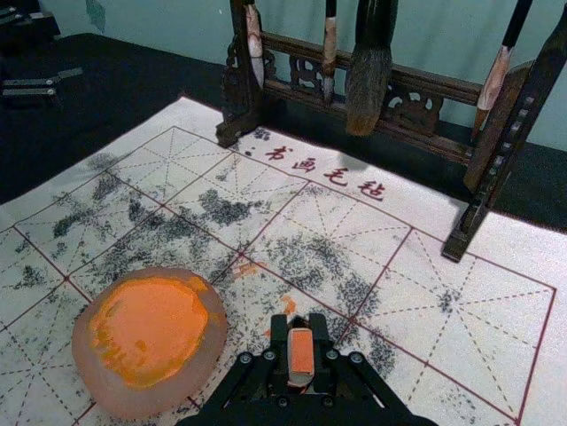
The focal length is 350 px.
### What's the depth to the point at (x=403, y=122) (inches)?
around 10.8 inches

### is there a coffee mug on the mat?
no, no mug

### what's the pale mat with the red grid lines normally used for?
It goes under paper when doing calligraphy or ink painting.

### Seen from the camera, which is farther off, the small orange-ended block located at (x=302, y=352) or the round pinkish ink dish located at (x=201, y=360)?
the round pinkish ink dish

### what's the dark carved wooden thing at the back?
a brush stand

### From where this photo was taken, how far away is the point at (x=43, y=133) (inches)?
around 17.2 inches

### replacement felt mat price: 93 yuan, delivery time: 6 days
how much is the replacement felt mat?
93 yuan

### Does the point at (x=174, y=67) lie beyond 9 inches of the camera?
yes

